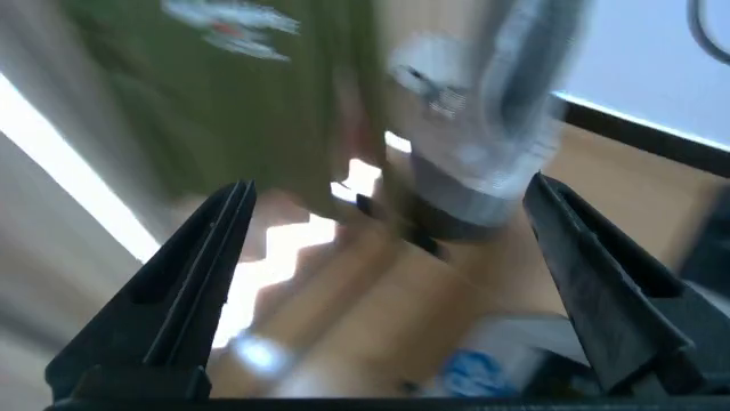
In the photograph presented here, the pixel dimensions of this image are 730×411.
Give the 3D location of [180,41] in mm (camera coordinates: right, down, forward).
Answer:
(-242, -219, 499)

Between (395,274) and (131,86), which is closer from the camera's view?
(131,86)

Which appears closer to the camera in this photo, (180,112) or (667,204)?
(180,112)

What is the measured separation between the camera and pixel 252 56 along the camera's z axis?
51.2 centimetres

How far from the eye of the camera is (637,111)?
134.2 centimetres

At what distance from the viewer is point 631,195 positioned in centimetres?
117.4

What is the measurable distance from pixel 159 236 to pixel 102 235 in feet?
0.335

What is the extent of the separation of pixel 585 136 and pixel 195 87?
132.9cm

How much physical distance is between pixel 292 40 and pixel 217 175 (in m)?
0.311

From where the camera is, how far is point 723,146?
3.960 feet

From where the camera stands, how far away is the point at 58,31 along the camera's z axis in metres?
0.500

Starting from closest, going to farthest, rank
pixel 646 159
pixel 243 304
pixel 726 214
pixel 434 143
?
pixel 726 214
pixel 434 143
pixel 243 304
pixel 646 159

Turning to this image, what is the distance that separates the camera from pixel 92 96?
56.4cm

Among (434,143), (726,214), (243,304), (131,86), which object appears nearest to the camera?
(726,214)

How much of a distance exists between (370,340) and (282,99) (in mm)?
651

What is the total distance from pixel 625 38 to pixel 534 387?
4.004ft

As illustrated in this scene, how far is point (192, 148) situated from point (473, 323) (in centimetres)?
76.5

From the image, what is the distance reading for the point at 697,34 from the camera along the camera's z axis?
111.8cm

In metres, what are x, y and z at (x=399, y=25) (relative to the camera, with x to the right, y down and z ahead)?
(0.110, -0.506, 1.054)

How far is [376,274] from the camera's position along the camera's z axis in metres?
1.060

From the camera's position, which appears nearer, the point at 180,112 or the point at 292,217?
the point at 180,112

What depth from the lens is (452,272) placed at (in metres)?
1.036

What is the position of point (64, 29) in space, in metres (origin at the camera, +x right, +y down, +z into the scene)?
(-0.397, -0.234, 0.497)
